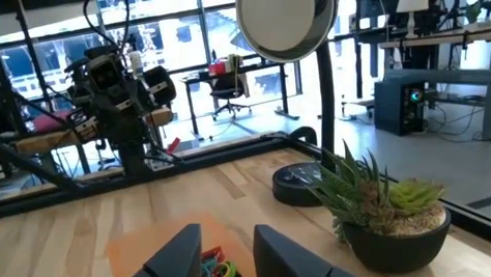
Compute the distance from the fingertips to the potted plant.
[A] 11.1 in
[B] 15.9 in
[A]
